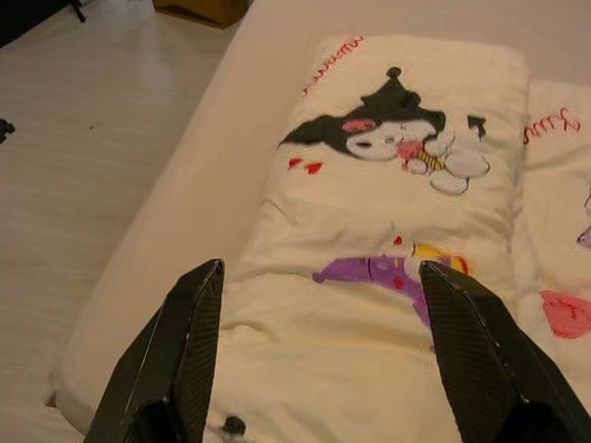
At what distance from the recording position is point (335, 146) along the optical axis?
499 mm

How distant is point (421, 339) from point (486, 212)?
167 millimetres

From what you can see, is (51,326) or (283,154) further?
(51,326)

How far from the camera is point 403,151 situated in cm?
47.9

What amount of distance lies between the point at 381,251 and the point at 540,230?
0.244 m

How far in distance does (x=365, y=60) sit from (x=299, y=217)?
31.7 centimetres

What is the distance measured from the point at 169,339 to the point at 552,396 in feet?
0.219

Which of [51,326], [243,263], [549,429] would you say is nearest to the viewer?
[549,429]

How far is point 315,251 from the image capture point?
395 millimetres

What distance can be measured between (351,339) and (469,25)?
2.590ft

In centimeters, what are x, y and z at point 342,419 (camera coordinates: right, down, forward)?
(3.2, 13.3, 28.0)

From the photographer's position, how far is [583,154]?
56.8cm

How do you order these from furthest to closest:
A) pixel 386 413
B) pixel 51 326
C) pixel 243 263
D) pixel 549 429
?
pixel 51 326
pixel 243 263
pixel 386 413
pixel 549 429

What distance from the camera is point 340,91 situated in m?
0.579

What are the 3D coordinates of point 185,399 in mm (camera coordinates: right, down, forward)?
(-20, 32, 75)

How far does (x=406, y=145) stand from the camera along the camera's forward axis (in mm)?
485

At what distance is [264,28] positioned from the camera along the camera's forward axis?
846 millimetres

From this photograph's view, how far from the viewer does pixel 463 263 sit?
0.375 m

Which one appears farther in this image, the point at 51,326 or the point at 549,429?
the point at 51,326

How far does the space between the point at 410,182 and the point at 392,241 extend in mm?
87

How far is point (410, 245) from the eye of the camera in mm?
390

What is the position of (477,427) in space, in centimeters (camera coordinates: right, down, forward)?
(3.5, 4.0, 8.1)
